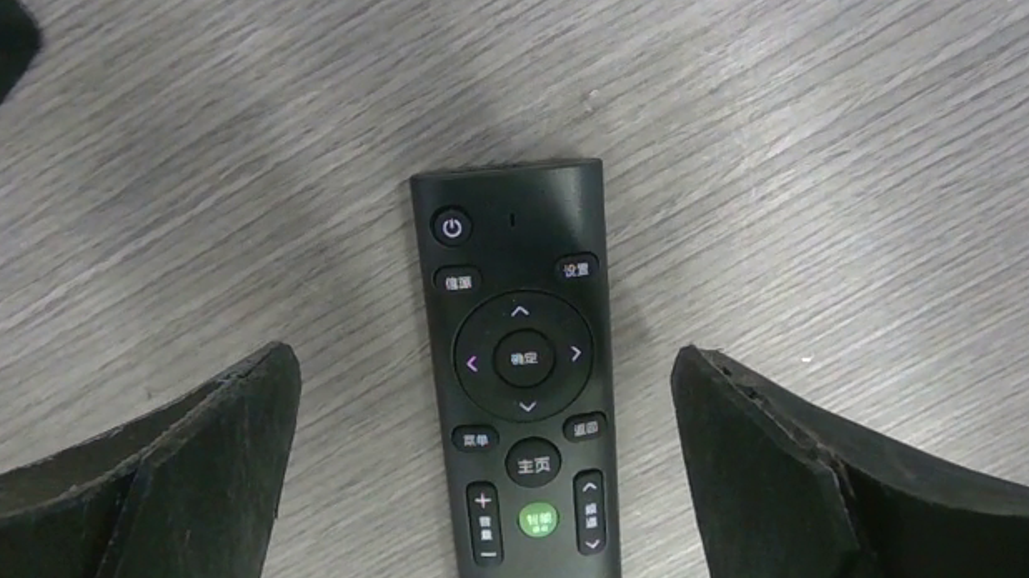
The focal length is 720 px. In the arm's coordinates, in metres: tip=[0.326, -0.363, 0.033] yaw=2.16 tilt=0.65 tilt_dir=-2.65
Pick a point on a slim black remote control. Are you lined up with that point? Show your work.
Slim black remote control: pixel (521, 425)
Going straight down, the gripper lands at: (494, 360)
Offset right in the image ~ 0.006 m
Offset up in the image ~ -0.016 m
Image right, in the arm's axes = (cos(yaw), sin(yaw)) = (cos(2.16), sin(2.16)) = (-0.556, 0.831)
Image up, in the arm's axes = (-sin(yaw), cos(yaw)) = (-0.831, -0.556)
Move = offset right * image right + offset up * image up = 0.006 * (-0.556, 0.831) + (-0.016) * (-0.831, -0.556) = (0.010, 0.014) m
Goal = tip + move = (0.326, -0.363) + (0.010, 0.014) = (0.336, -0.349) m
Length of the move = sqrt(0.010**2 + 0.014**2) = 0.017 m
Lined up (within 0.02 m)? 0.017 < 0.02, so yes
